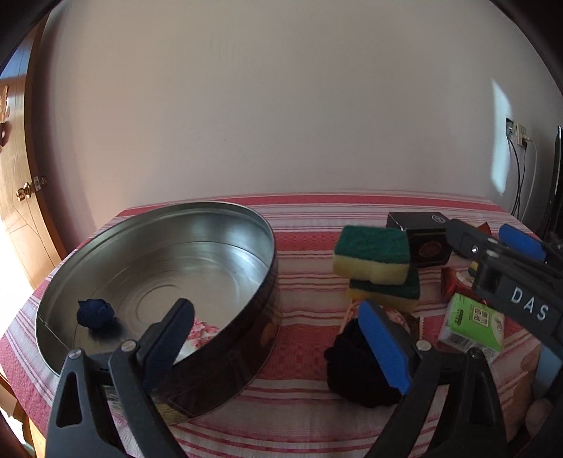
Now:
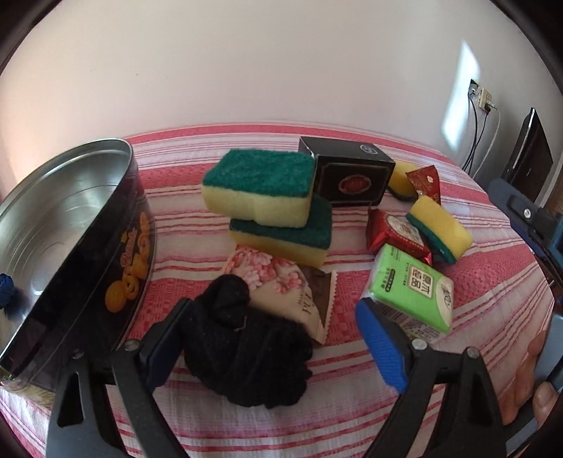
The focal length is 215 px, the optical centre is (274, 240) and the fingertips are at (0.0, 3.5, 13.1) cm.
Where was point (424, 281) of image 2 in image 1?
[482, 316]
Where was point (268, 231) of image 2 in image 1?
[378, 288]
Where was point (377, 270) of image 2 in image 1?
[451, 311]
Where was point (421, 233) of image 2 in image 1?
[479, 282]
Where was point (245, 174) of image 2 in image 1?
[365, 247]
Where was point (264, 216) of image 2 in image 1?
[377, 277]
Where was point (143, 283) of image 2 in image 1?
[278, 327]
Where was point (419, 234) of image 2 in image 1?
[478, 283]
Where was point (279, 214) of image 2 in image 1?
[388, 275]
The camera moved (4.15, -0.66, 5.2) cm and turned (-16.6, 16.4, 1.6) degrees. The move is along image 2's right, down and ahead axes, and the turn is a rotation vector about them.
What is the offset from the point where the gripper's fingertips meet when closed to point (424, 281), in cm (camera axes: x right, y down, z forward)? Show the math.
Same point in image 1: (482, 316)
Lens distortion: too large to triangulate
Estimated depth ≈ 11.1 cm
Right of the camera ≈ 9.6 cm
Down from the camera ≈ 2.6 cm
From the fingertips = (right, down, depth) − fingertips = (9.6, 2.6, 11.1) − (0.0, 3.5, 13.1) = (9.6, -0.9, -2.0) cm
If I closed now, would that point be between the fingertips? no
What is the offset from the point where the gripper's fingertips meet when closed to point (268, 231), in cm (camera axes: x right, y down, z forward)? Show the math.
Same point in image 1: (378, 288)
Lens distortion: too large to triangulate
Estimated depth ≈ 13.0 cm
Right of the camera = (x − centre x) × depth / focal length = (268 − 274) × 13.0 / 215 = -0.4 cm
Down from the camera = (y − centre y) × depth / focal length = (231 − 240) × 13.0 / 215 = -0.5 cm
From the fingertips = (right, down, depth) − fingertips = (-0.4, -0.5, 13.0) − (0.0, 3.5, 13.1) = (-0.4, -4.0, -0.1) cm
If I closed now, would that point be between the fingertips? no
